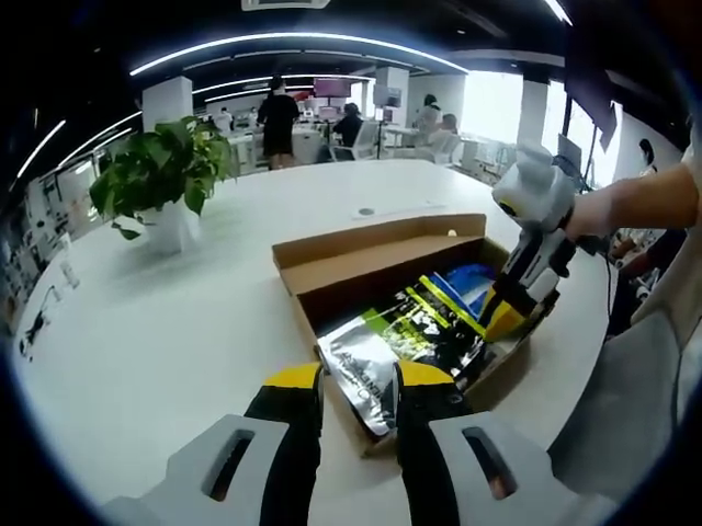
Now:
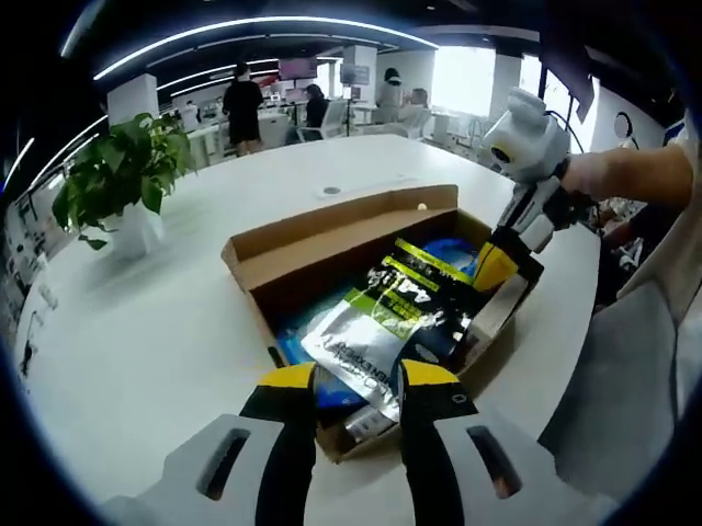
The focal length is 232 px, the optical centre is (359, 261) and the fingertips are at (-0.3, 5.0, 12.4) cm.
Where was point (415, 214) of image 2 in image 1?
[445, 239]
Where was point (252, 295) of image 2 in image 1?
[299, 299]
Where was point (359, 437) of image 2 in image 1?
[382, 431]
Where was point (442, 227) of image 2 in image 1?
[470, 253]
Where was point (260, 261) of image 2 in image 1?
[301, 270]
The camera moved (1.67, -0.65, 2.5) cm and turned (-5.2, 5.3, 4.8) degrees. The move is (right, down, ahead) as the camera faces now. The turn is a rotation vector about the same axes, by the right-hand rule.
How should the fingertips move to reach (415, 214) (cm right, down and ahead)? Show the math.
Same point in image 1: (445, 239)
Lens distortion: small
With the camera's turn undone = (445, 239) rotated by (5.2, -5.3, -4.8) degrees = (419, 212)
Parallax in x = 419 − 415 = 4 px, too small to triangulate
Estimated depth ≈ 34.2 cm
Right of the camera ≈ 8.5 cm
Down from the camera ≈ -7.2 cm
Offset = (right, down, depth) − fingertips = (8.5, -7.2, 34.2) − (-0.3, 5.0, 12.4) = (8.8, -12.2, 21.8) cm
Between the fingers? no
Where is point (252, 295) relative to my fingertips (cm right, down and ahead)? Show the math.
Same point in image 1: (299, 299)
Lens distortion: too large to triangulate
Estimated depth ≈ 18.8 cm
Right of the camera ≈ -9.4 cm
Down from the camera ≈ 3.0 cm
Offset = (right, down, depth) − fingertips = (-9.4, 3.0, 18.8) − (-0.3, 5.0, 12.4) = (-9.1, -2.0, 6.4) cm
Between the fingers? no
